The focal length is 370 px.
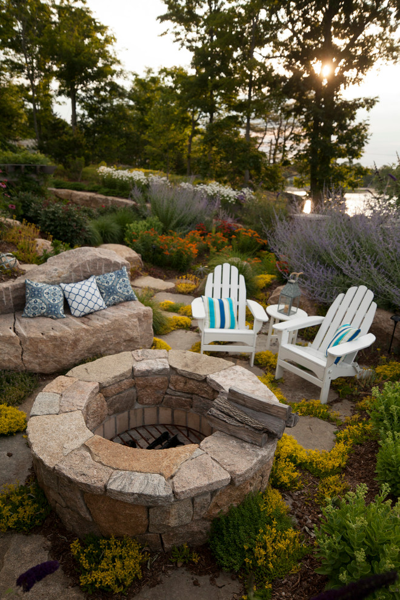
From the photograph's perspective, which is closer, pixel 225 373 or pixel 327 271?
pixel 225 373

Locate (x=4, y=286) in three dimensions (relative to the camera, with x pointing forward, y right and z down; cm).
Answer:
(399, -210, -15)

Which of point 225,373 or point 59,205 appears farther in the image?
point 59,205

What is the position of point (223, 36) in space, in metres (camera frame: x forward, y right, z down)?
(11.99, 0.75, -8.54)

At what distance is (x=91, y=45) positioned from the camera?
52.0ft

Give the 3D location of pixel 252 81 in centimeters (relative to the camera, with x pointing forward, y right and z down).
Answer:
(1234, 174, -727)

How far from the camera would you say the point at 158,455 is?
7.79 feet

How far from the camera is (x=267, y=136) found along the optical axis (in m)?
17.1

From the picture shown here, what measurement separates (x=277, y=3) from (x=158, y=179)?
6630mm

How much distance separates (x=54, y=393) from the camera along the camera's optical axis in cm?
283

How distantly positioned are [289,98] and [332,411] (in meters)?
11.3

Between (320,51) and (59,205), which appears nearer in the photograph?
(59,205)

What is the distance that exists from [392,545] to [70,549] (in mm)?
1778

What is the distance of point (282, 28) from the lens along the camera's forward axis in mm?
11562

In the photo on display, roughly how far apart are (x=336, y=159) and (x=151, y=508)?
41.4 feet

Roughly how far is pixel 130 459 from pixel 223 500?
62cm

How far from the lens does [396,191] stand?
5926mm

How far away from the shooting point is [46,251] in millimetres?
5621

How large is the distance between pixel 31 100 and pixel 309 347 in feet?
57.9

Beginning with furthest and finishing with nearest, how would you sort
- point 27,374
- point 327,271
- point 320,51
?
point 320,51 > point 327,271 > point 27,374

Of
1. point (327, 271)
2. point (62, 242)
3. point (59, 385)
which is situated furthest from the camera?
point (62, 242)

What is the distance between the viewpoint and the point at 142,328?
4418mm

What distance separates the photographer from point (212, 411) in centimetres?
259
